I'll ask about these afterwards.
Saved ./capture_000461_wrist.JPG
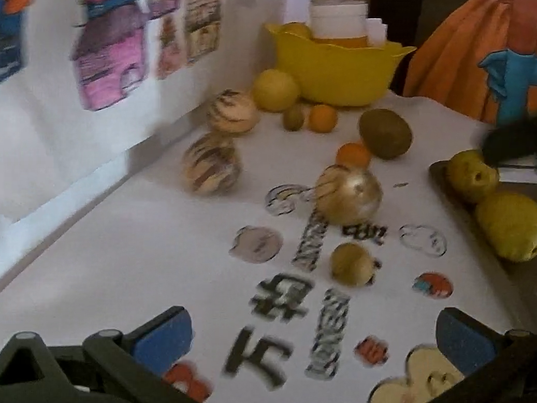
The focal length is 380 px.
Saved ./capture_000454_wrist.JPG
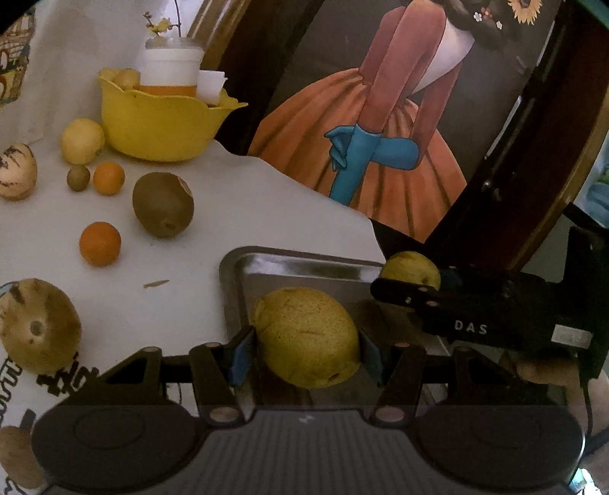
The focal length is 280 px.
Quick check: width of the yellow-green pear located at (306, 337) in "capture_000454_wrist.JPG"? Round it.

To fit around the yellow-green pear located at (306, 337) in "capture_000454_wrist.JPG", the fingers should spread 2 inches.

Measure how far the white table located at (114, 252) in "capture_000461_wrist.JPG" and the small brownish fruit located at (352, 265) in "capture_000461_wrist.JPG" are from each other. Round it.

The distance separating the white table located at (114, 252) in "capture_000461_wrist.JPG" and the small brownish fruit located at (352, 265) in "capture_000461_wrist.JPG" is roughly 6 inches.

